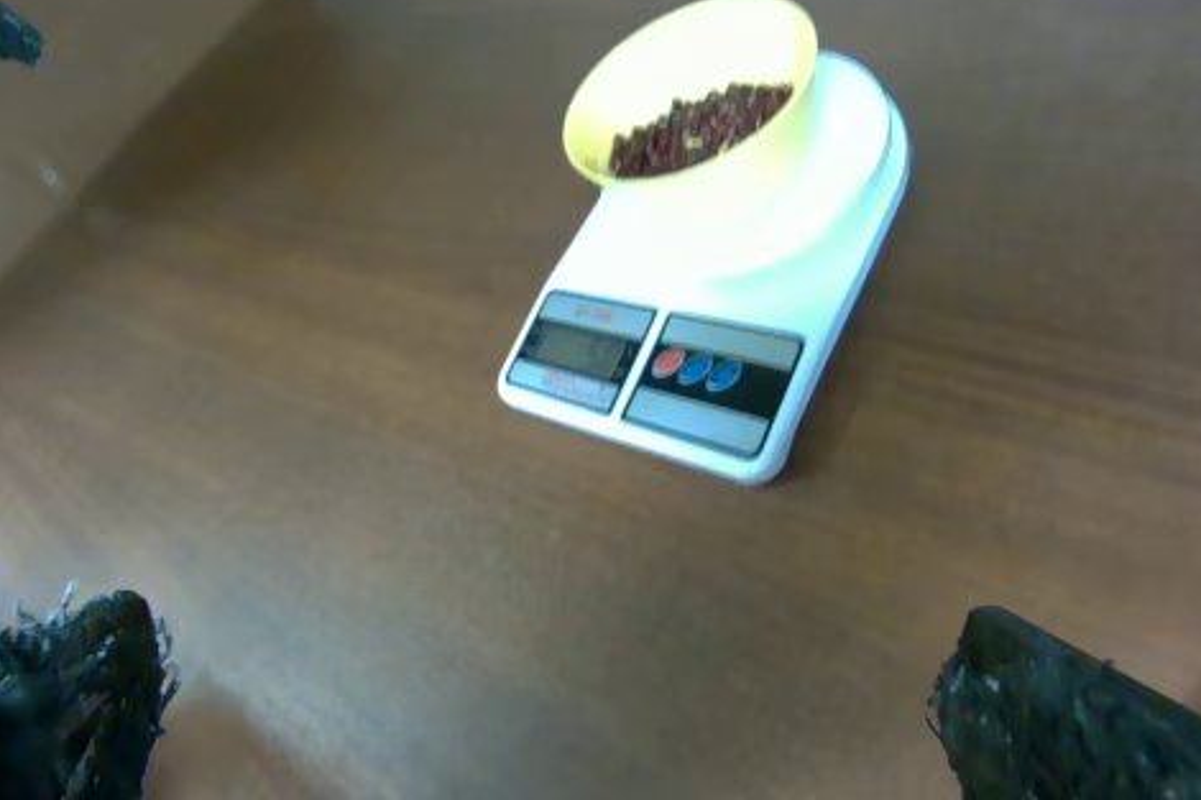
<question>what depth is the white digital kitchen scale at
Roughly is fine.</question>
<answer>around 0.36 m</answer>
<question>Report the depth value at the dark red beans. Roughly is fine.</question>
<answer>around 0.41 m</answer>
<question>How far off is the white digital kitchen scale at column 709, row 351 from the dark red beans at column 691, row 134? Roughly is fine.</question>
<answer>around 0.12 m</answer>
